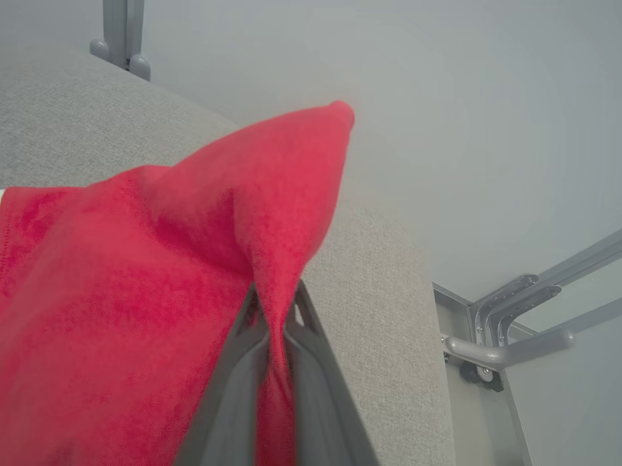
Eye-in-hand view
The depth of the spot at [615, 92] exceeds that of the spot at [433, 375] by 229 millimeters.
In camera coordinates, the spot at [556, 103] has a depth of 532 millimeters.
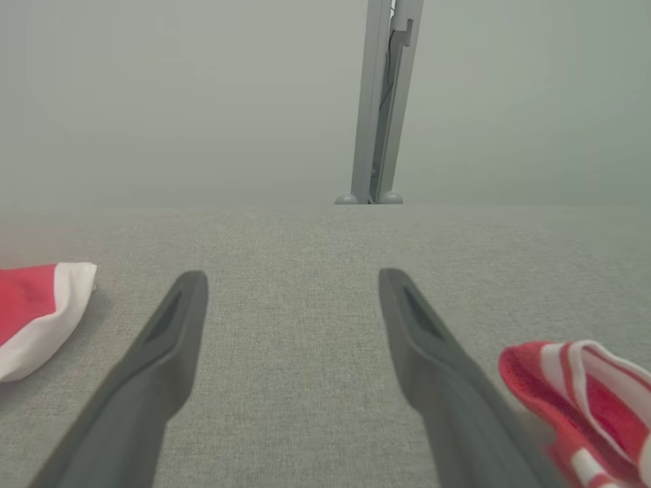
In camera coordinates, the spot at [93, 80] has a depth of 585 millimeters.
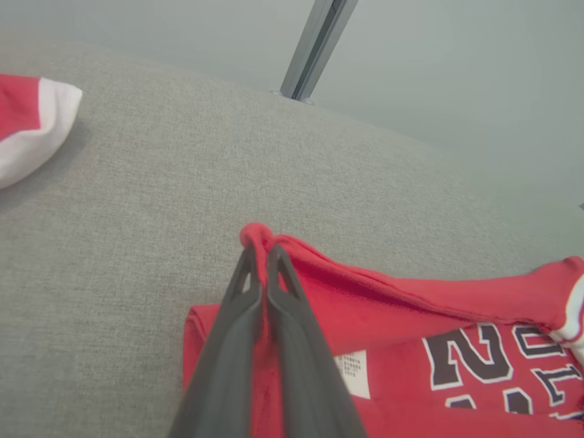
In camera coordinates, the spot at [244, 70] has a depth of 590 millimeters.
